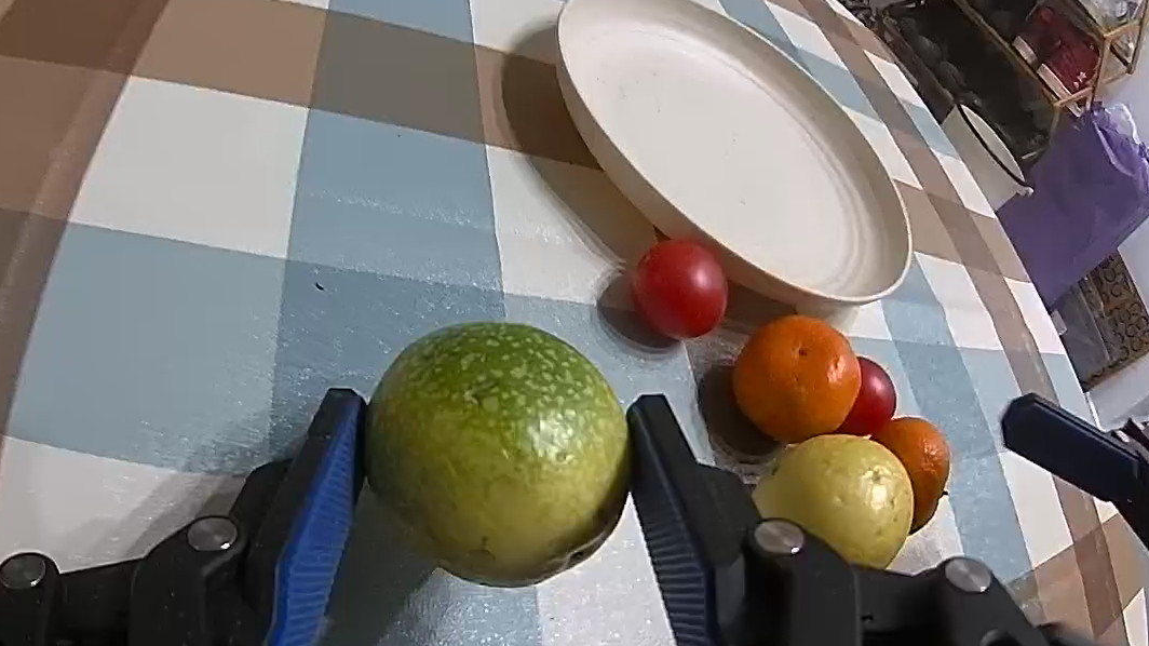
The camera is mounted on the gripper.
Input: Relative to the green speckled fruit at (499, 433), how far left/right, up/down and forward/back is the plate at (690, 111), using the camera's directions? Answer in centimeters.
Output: 9.3 to the right, then 9.0 up, then 20.6 forward
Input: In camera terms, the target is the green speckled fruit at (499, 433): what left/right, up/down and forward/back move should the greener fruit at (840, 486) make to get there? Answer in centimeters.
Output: 8.8 to the left, then 3.3 up, then 4.3 back
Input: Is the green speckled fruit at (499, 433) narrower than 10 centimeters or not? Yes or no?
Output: yes
